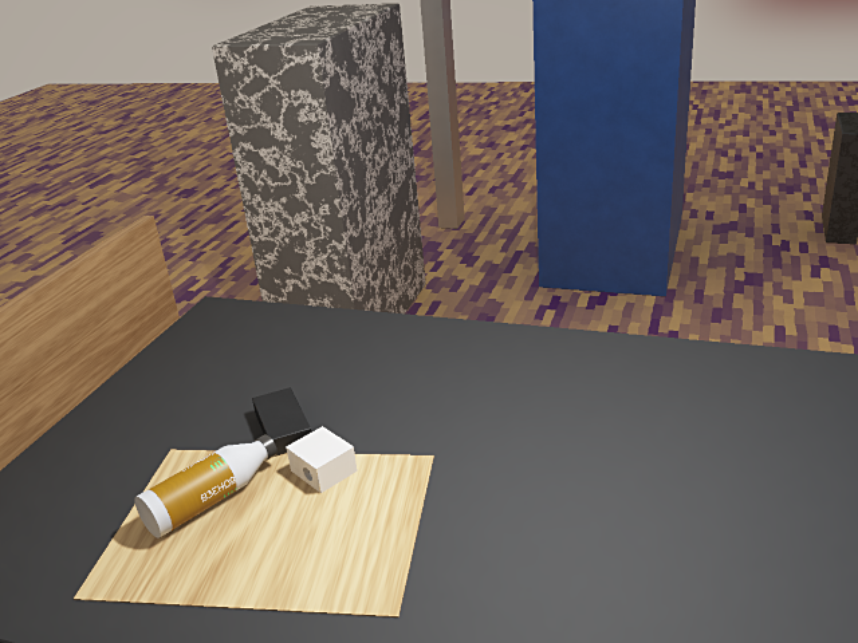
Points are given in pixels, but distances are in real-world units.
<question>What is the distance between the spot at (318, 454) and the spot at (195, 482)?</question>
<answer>148 millimetres</answer>
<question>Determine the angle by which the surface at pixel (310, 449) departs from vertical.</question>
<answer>90°</answer>
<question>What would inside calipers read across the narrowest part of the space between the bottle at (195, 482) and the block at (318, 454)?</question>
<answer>18 millimetres</answer>
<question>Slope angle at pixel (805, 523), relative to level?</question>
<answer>0°</answer>
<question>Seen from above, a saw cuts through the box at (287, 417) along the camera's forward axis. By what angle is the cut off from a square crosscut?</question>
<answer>68°</answer>
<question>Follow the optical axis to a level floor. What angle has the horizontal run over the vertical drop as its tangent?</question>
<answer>61°</answer>
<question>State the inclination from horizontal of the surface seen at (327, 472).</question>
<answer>89°</answer>
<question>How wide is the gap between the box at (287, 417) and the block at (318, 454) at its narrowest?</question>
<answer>22 millimetres</answer>
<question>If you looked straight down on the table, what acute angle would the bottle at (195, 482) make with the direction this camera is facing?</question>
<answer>47°</answer>
